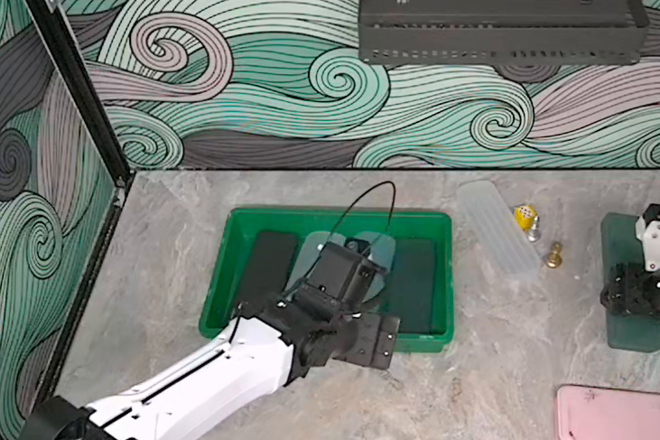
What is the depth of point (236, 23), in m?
1.053
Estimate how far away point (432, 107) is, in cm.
117.9
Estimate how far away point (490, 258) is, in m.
1.097
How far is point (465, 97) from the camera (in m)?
1.155
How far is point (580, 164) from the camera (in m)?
1.268
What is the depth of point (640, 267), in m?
0.821
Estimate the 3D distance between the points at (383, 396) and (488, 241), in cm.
33.0
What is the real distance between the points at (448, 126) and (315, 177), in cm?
26.5
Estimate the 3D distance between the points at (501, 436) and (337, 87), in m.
0.635
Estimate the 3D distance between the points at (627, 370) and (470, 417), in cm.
24.7
